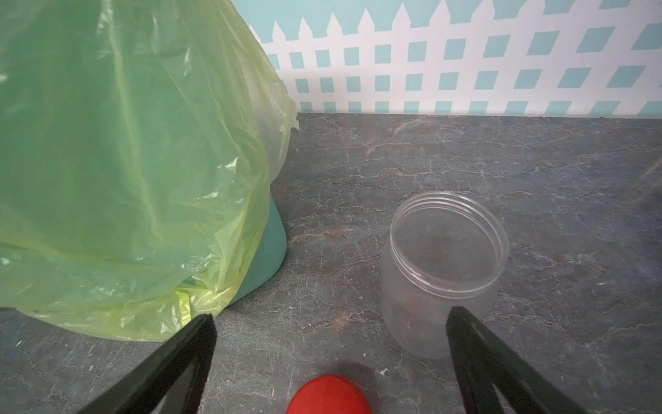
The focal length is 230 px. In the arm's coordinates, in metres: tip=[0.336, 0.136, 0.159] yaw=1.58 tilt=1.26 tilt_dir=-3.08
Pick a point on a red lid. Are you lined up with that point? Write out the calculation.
Red lid: at (328, 395)
Where the gripper would land if lowered vertically: (352, 388)
Error right in the picture ≈ -0.019 m
Error up in the picture ≈ -0.003 m
Picture right, in the arm's axes = (cos(yaw), sin(yaw)) = (cos(1.58), sin(1.58)) = (-0.009, 1.000)
Picture up, in the arm's axes = (-sin(yaw), cos(yaw)) = (-1.000, -0.009)
Move = error right * picture right + error up * picture up = -0.019 * (-0.009, 1.000) + (-0.003) * (-1.000, -0.009) = (0.003, -0.019) m
New position = tip + move = (0.336, 0.136) + (0.003, -0.019) = (0.339, 0.117) m
Distance to move = sqrt(0.003^2 + (-0.019)^2) = 0.019 m
Lined up (within 0.02 m)? 0.019 < 0.02, so yes
